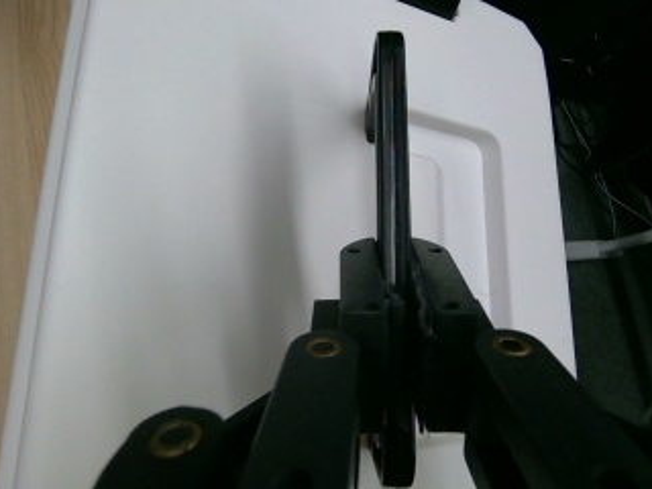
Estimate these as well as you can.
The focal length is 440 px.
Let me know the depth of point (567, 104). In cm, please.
It's roughly 171.9 cm from the lens.
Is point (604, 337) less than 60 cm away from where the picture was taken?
no
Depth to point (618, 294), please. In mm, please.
Its depth is about 1603 mm.
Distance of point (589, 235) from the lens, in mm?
Approximately 1591 mm.
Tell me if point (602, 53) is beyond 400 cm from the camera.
no
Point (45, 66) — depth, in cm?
About 30.4 cm.
